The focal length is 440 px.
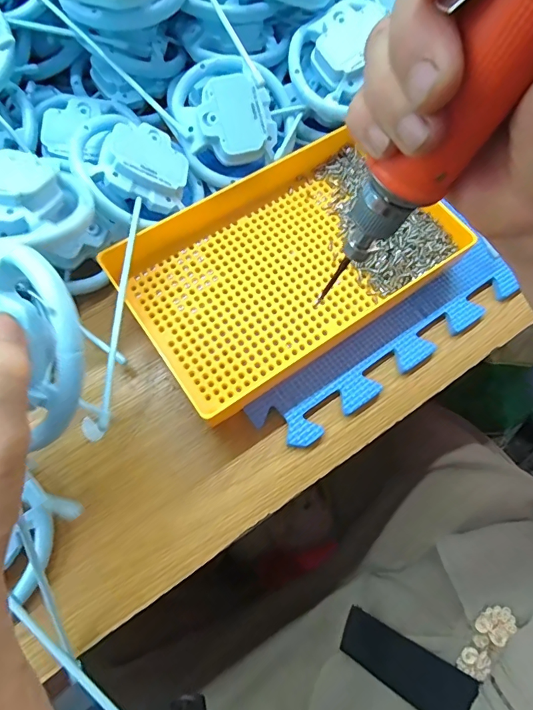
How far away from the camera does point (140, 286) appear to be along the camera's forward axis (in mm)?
338

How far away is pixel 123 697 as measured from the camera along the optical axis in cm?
39.1

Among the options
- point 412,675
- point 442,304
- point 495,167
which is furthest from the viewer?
point 442,304

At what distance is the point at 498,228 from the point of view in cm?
17.9

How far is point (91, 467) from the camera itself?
0.304 meters

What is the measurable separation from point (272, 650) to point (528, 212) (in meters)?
0.423

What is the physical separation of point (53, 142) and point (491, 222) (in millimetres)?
334

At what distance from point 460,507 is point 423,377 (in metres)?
0.146

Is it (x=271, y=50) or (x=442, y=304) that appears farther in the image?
(x=271, y=50)

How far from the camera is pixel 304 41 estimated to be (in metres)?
0.377

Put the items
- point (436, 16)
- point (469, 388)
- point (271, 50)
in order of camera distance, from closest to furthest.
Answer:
point (436, 16), point (271, 50), point (469, 388)

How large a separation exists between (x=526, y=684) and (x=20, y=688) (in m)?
0.208

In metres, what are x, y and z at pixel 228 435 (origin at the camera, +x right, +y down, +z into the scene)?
(-0.027, 0.058, 0.314)

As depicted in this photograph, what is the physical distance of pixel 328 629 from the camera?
40.8 centimetres

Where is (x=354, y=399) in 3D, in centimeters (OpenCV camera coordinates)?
(6.4, 3.2, 31.9)

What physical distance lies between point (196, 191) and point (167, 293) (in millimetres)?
103

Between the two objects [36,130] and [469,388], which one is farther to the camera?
[469,388]

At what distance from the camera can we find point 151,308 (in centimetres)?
33.2

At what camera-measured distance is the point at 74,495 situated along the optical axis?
0.295 metres

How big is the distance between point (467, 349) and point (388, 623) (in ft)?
0.687

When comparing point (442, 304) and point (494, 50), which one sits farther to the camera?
point (442, 304)

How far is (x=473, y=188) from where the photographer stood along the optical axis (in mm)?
173

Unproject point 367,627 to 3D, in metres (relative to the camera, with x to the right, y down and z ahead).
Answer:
(0.073, 0.198, 0.320)
